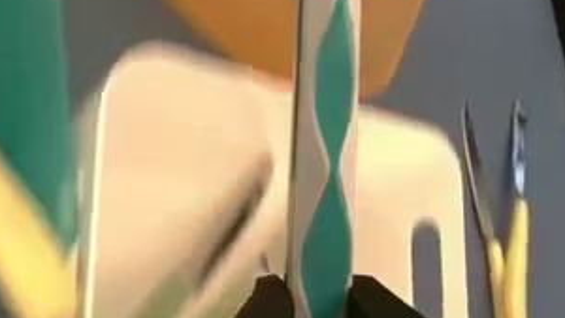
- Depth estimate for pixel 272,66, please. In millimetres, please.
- 352 mm, roughly.
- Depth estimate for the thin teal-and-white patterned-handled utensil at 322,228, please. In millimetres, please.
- 93 mm, roughly.
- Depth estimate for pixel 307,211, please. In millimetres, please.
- 93 mm, roughly.
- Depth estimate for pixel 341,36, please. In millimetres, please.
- 86 mm, roughly.
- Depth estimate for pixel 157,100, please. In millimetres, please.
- 213 mm, roughly.
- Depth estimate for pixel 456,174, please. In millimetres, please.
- 315 mm, roughly.
